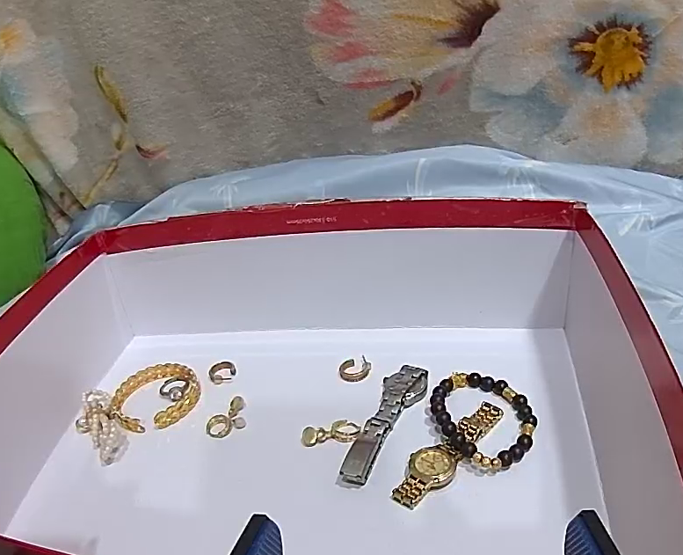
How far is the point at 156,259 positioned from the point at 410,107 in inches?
10.28

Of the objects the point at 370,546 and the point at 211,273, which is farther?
the point at 211,273

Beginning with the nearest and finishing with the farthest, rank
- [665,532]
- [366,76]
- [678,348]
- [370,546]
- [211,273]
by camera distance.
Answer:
[665,532], [370,546], [678,348], [211,273], [366,76]

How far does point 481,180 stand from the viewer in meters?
0.439

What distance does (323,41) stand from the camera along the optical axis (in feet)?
1.512

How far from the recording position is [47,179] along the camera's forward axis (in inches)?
23.45

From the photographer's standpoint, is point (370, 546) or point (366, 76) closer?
point (370, 546)

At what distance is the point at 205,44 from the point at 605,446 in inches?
18.50

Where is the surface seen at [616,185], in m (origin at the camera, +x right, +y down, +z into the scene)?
(0.224, -0.086, 0.412)

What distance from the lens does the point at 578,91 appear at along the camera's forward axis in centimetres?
43.0

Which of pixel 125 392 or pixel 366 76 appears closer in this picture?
pixel 125 392

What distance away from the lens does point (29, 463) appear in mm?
277

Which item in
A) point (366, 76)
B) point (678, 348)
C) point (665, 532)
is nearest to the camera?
point (665, 532)

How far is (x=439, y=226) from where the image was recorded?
12.76 inches

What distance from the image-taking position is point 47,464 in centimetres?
28.8

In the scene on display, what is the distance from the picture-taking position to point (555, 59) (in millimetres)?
421

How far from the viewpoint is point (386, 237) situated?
335 mm

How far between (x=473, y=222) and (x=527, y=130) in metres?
0.208

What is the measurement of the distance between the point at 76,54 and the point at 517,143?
1.494 feet

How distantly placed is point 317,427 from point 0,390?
0.614 feet

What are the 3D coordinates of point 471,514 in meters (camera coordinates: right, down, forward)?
(0.057, 0.105, 0.221)

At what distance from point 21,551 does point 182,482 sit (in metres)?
0.139

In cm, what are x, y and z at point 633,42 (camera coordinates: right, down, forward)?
(23.2, -21.4, 38.7)
